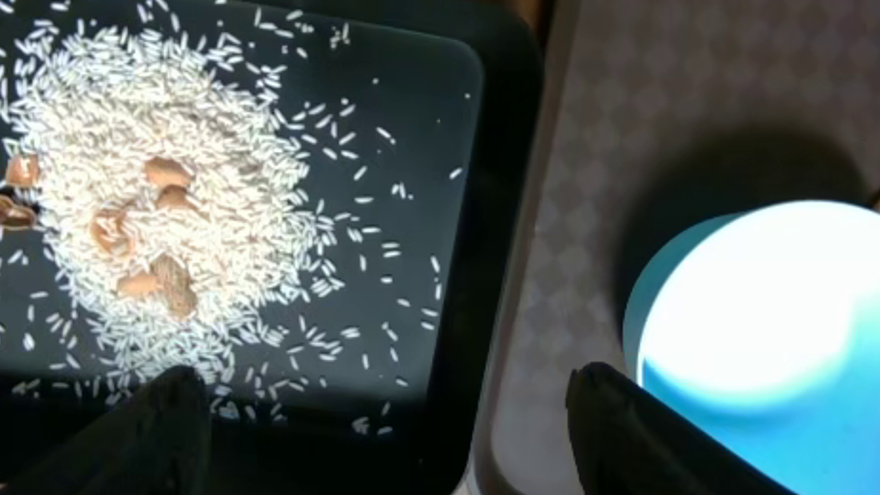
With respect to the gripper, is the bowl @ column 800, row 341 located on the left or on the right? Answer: right
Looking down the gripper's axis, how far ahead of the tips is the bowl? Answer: 13.3 centimeters
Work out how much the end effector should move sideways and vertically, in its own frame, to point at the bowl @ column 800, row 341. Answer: 17.8 centimeters to the right and 10.5 centimeters down
